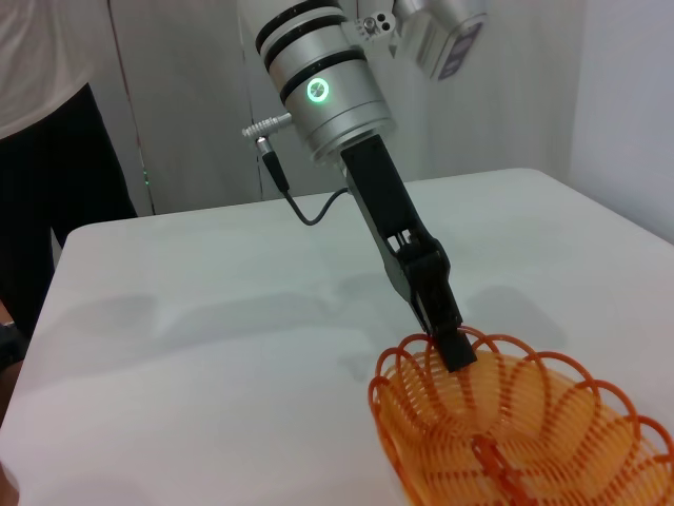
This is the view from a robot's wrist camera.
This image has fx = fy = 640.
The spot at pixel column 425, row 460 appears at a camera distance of 14.8 in.
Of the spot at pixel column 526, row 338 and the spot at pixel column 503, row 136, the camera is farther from the spot at pixel column 503, row 136.
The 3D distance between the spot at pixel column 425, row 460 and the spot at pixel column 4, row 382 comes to 64.8 in.
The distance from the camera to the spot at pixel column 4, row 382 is 67.1 in.
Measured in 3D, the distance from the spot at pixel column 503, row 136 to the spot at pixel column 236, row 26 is 45.7 in.
